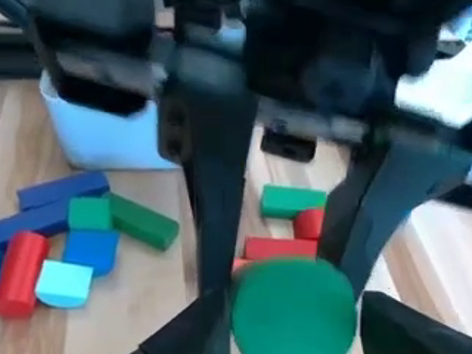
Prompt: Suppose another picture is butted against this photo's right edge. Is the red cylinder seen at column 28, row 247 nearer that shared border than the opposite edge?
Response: no

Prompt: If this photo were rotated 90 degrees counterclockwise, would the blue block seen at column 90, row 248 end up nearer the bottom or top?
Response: bottom

